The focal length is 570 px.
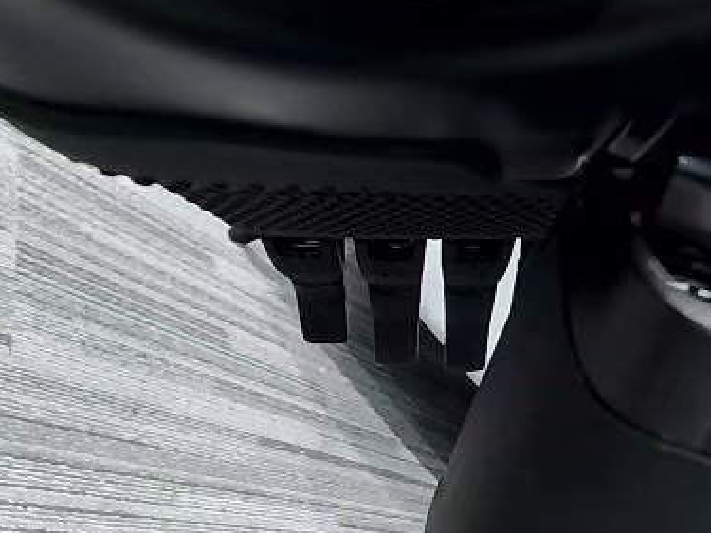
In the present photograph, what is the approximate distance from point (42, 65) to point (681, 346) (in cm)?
6.4

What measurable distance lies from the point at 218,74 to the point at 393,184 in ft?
0.07

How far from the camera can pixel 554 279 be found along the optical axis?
0.06 metres

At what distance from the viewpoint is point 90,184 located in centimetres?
59.2

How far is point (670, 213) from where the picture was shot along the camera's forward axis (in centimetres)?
5.5

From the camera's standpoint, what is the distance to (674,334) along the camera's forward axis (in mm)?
52

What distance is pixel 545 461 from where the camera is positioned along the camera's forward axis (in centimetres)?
6.3

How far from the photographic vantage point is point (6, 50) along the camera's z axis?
0.06 meters

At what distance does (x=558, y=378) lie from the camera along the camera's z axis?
2.40 inches

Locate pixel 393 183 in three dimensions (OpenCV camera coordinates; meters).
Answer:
(0.004, -0.009, 0.066)

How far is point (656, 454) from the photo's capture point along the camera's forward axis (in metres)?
0.06

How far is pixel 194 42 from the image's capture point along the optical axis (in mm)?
53

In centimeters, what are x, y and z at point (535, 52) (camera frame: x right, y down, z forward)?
(1.5, -1.8, 5.0)

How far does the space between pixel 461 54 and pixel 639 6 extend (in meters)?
0.01

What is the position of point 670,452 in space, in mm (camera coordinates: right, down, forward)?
(33, 20, 55)
